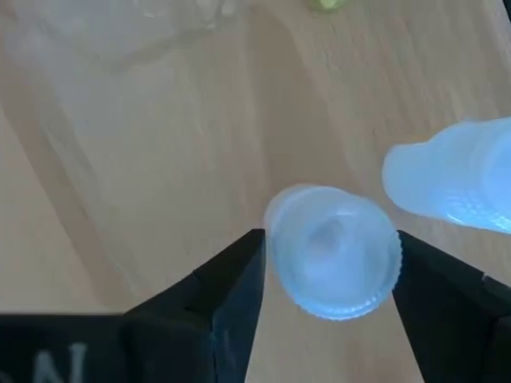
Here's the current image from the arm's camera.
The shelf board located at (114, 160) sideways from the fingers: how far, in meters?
Probably 0.080 m to the left.
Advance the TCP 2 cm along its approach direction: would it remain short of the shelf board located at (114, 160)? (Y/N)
Y
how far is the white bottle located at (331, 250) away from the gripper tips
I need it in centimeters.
About 1.8 cm from the white bottle located at (331, 250).
